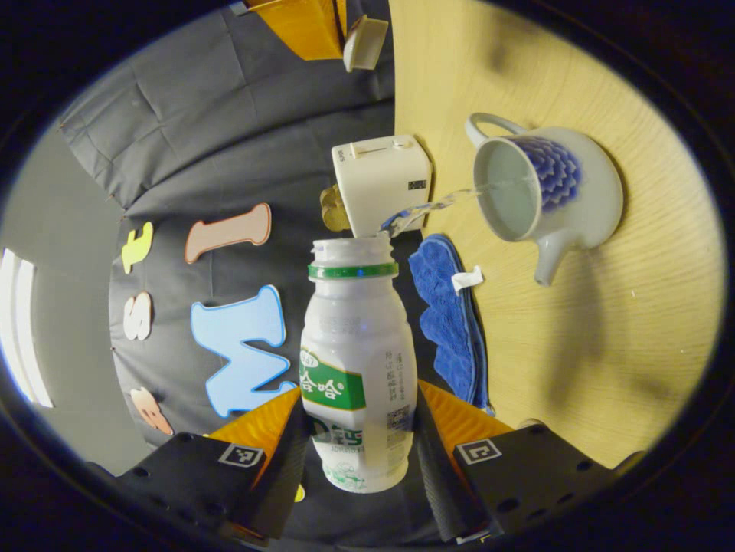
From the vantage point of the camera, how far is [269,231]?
63.2cm

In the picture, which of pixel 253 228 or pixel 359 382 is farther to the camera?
pixel 253 228

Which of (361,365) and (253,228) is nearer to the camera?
(361,365)

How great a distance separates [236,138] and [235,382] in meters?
0.846

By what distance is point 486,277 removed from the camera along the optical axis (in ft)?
1.046

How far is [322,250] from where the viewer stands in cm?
9.2

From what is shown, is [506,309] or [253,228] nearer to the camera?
[506,309]

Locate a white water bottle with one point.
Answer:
(359,360)

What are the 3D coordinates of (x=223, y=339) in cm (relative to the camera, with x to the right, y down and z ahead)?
(-38.7, 19.3, 55.7)

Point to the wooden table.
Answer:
[592,345]

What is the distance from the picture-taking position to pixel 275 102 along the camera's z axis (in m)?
0.506

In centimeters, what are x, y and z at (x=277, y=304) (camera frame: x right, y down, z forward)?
(-22.0, 8.0, 56.8)

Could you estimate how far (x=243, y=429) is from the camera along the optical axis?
0.242 ft

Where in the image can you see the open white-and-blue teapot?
(547,192)

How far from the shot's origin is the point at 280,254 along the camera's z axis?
0.613m

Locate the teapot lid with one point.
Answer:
(364, 42)

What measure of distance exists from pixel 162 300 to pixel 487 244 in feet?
2.985

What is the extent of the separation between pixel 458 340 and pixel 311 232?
1.526 feet

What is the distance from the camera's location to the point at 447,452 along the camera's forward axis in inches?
2.48

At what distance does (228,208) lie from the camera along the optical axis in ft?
2.174
